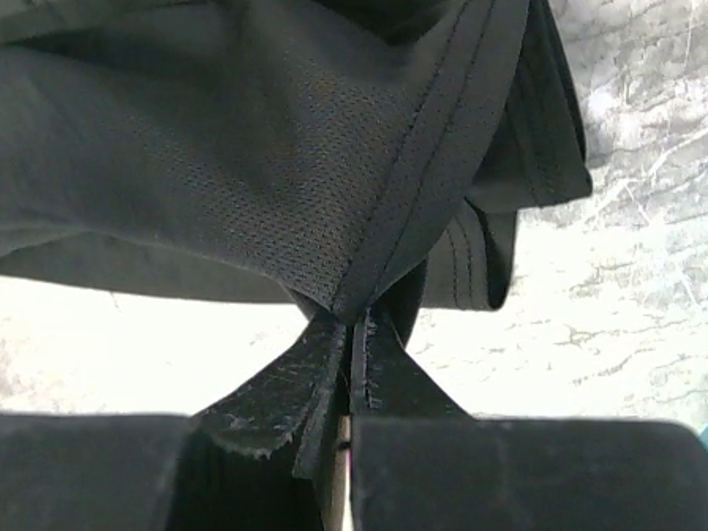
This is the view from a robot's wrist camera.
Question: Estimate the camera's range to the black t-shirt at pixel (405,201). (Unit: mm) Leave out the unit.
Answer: 160

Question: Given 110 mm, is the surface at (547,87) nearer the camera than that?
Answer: No.

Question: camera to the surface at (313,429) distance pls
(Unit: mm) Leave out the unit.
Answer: 76

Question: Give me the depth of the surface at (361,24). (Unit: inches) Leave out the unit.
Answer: 8.4

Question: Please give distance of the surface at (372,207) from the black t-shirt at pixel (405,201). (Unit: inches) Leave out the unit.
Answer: 0.3

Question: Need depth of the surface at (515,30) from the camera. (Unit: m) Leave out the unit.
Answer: 0.183

